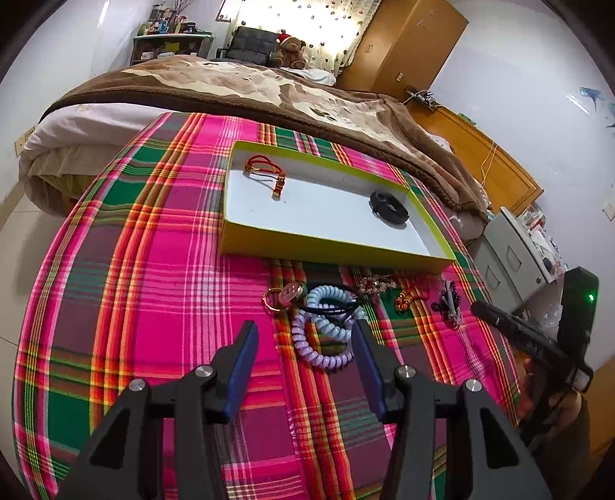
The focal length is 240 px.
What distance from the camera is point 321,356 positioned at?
0.151 m

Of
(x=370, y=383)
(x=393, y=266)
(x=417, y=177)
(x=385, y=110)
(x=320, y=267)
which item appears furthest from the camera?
(x=385, y=110)

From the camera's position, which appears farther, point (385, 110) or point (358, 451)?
point (385, 110)

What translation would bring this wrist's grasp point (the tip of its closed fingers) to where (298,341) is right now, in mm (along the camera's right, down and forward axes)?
(-4, 17, 25)

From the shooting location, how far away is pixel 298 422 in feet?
0.406

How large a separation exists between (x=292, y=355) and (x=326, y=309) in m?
0.039

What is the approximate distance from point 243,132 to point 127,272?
291mm

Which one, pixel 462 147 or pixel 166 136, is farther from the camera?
pixel 462 147

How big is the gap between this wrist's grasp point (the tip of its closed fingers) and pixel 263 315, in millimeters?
43

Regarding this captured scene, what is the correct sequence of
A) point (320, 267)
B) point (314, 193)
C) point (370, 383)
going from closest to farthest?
1. point (370, 383)
2. point (320, 267)
3. point (314, 193)

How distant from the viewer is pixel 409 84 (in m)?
1.506

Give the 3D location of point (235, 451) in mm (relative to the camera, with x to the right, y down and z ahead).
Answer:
(-39, 106, 99)

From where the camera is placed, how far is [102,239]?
139 mm

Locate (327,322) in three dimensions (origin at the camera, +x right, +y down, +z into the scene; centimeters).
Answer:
(1.6, 3.9, 15.5)

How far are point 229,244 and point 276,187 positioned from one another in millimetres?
103

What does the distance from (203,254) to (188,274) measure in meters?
0.022

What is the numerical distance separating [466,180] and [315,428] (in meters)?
1.159

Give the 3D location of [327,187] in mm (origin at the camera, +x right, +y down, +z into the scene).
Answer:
(31, -102, 302)

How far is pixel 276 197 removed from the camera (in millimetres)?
248

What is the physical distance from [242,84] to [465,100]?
171.2cm

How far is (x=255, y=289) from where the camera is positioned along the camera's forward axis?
0.173m

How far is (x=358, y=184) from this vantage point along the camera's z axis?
0.324m

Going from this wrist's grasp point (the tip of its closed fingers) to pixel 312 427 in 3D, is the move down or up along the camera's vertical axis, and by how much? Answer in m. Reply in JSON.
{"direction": "down", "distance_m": 0.068}

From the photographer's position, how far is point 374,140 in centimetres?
78.5

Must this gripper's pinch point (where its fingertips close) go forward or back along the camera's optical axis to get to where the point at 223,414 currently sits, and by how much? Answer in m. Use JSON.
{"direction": "back", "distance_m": 0.070}

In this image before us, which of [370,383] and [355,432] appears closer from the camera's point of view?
[370,383]

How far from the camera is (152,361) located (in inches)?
4.44
